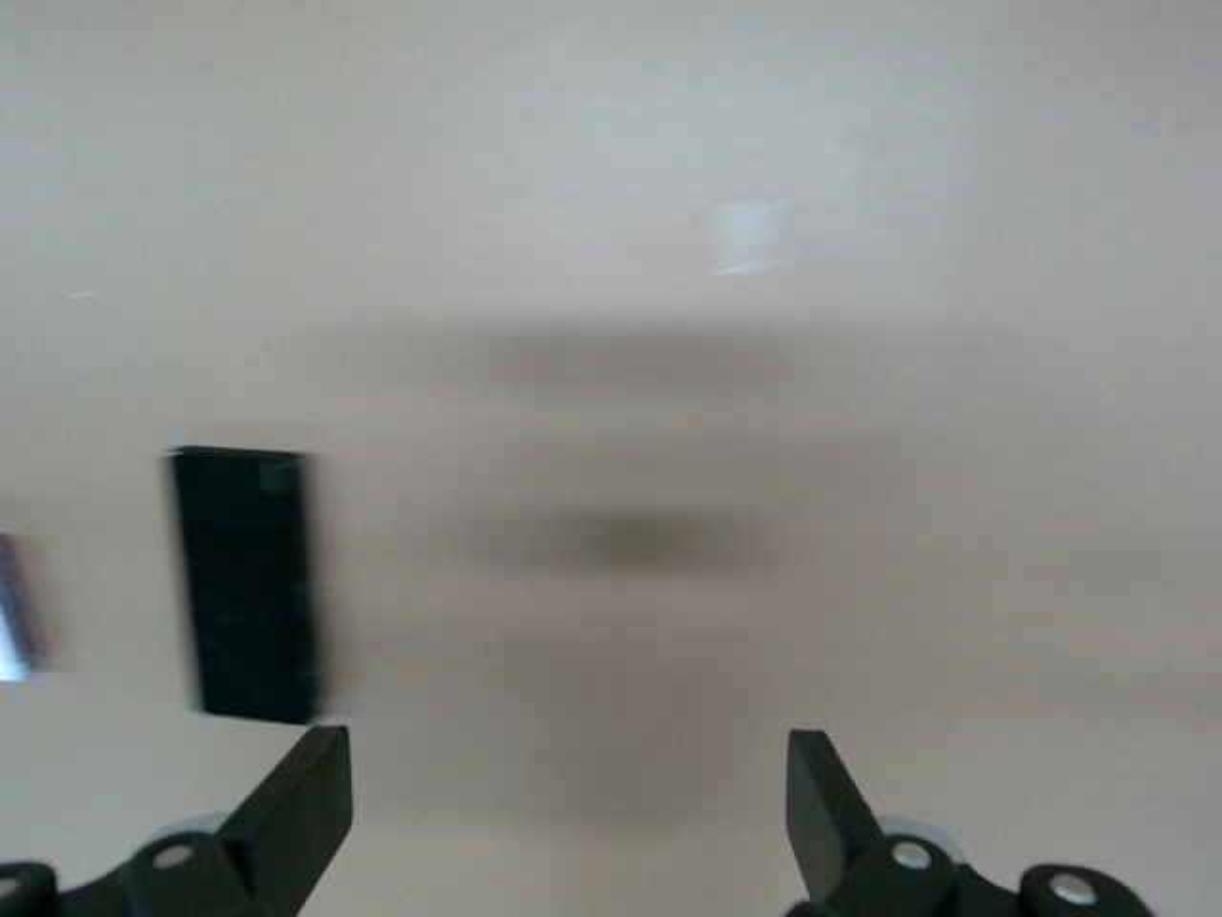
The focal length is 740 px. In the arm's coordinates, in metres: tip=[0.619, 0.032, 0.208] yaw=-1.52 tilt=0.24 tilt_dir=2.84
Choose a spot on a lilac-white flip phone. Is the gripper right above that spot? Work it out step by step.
Lilac-white flip phone: at (10, 608)
Spot straight below the gripper: (632, 456)
Error right in the image ≈ -0.357 m
Error up in the image ≈ -0.090 m
Image right, in the arm's axes = (cos(yaw), sin(yaw)) = (cos(-1.52), sin(-1.52)) = (0.051, -0.999)
Image up, in the arm's axes = (-sin(yaw), cos(yaw)) = (0.999, 0.051)
Move = error right * image right + error up * image up = -0.357 * (0.051, -0.999) + (-0.090) * (0.999, 0.051) = (-0.108, 0.352) m
Goal = tip + move = (0.619, 0.032) + (-0.108, 0.352) = (0.511, 0.384) m
Distance to move = sqrt((-0.108)^2 + 0.352^2) = 0.368 m
Lined up (within 0.02 m)? 0.368 >= 0.02, so no
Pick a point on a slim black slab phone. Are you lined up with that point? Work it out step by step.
Slim black slab phone: at (247, 585)
Spot straight below the gripper: (632, 456)
Error right in the image ≈ -0.212 m
Error up in the image ≈ -0.072 m
Image right, in the arm's axes = (cos(yaw), sin(yaw)) = (cos(-1.52), sin(-1.52)) = (0.051, -0.999)
Image up, in the arm's axes = (-sin(yaw), cos(yaw)) = (0.999, 0.051)
Move = error right * image right + error up * image up = -0.212 * (0.051, -0.999) + (-0.072) * (0.999, 0.051) = (-0.083, 0.208) m
Goal = tip + move = (0.619, 0.032) + (-0.083, 0.208) = (0.536, 0.240) m
Distance to move = sqrt((-0.083)^2 + 0.208^2) = 0.224 m
Lined up (within 0.02 m)? 0.224 >= 0.02, so no
